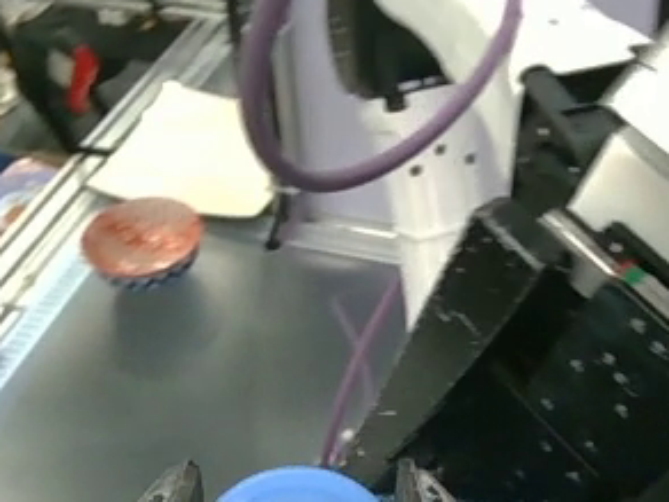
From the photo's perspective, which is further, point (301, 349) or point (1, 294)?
point (1, 294)

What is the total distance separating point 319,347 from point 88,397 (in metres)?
0.214

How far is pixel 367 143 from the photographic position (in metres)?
0.892

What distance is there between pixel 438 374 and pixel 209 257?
0.736m

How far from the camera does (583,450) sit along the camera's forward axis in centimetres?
21.4

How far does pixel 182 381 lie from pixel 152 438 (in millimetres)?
66

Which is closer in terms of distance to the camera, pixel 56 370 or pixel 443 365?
pixel 443 365

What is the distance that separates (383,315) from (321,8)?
28.2 centimetres

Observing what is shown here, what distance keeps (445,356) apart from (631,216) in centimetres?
5.2

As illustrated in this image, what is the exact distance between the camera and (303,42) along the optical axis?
853mm

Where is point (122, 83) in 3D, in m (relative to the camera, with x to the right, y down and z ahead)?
(-0.297, -0.231, 1.293)

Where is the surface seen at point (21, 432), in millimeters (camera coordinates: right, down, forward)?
(-273, 158, 767)

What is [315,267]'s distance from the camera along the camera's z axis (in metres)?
0.911

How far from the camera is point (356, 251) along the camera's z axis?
927 mm

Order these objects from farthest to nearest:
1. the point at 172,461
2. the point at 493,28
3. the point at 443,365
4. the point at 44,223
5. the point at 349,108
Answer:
the point at 44,223, the point at 349,108, the point at 172,461, the point at 493,28, the point at 443,365

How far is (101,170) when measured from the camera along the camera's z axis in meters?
1.032

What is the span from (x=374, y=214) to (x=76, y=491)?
0.414 metres

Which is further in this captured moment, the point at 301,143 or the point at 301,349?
the point at 301,143

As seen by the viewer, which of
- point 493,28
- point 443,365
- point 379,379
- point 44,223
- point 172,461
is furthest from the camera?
point 44,223

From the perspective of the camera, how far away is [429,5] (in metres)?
0.446

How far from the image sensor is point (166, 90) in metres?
1.131

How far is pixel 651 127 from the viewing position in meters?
0.161

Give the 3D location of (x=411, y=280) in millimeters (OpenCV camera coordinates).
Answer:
(49, 20, 585)
